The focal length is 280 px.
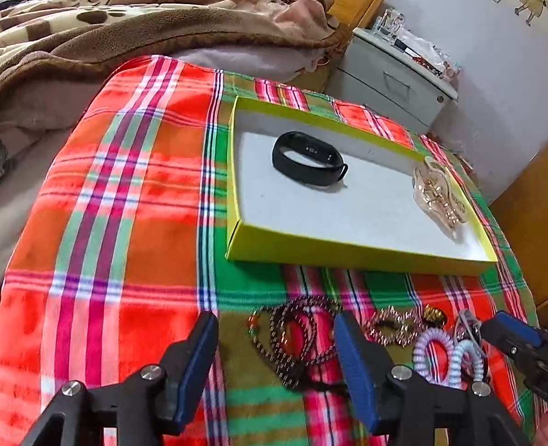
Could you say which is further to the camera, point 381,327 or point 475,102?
point 475,102

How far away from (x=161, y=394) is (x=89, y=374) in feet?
0.214

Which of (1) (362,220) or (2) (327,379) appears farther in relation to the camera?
(1) (362,220)

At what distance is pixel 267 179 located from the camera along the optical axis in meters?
0.223

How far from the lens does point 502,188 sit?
3.748 ft

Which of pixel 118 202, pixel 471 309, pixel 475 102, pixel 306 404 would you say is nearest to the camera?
pixel 306 404

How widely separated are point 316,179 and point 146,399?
0.202m

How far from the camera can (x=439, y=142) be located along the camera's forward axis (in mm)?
1070

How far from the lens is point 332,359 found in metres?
0.150

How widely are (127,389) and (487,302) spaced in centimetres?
33.1

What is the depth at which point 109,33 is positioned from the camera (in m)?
0.311

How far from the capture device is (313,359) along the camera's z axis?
0.141 m

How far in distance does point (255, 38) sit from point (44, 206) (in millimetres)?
528

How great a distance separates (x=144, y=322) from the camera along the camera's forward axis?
12.5 centimetres

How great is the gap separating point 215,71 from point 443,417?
14.92 inches

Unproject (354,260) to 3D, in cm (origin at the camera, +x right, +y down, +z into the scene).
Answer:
(5.4, 2.5, 18.4)

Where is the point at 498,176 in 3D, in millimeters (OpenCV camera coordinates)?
(1173, -269, 1124)

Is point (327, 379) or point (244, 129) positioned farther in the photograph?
point (244, 129)

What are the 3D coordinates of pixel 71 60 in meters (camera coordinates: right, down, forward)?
(-0.276, -0.230, 0.267)

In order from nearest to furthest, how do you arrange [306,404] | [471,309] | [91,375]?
1. [91,375]
2. [306,404]
3. [471,309]

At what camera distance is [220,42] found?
1.479 ft

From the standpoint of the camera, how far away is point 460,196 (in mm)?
294

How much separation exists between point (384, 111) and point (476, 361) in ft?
2.919
